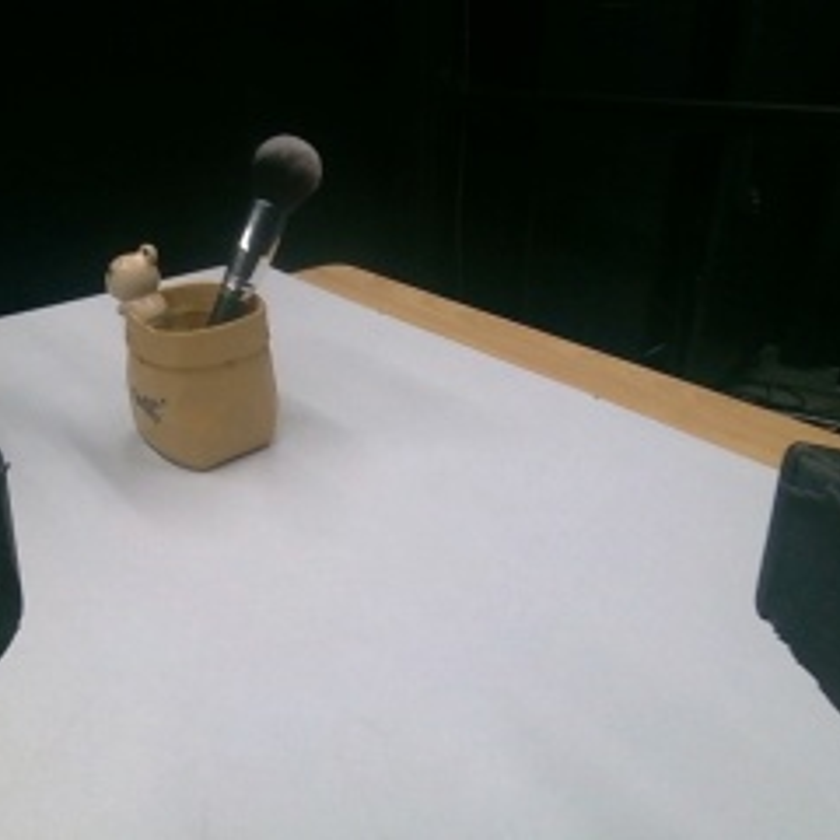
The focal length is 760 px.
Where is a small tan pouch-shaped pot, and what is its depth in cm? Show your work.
Pixel: (201, 383)
Endpoints: (131, 383), (270, 366)
Size in pixels = √((270 − 131)² + (383 − 366)²) = 140 px
Real size ≈ 7.2 cm
Depth = focal length × real size / size in pixels = 760 × 7.2 / 140 = 39.1 cm
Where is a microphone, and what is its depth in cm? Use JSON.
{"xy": [285, 162], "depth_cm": 37.4}
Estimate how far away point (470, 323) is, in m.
0.611
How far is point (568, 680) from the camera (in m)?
0.258
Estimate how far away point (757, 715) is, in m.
0.241
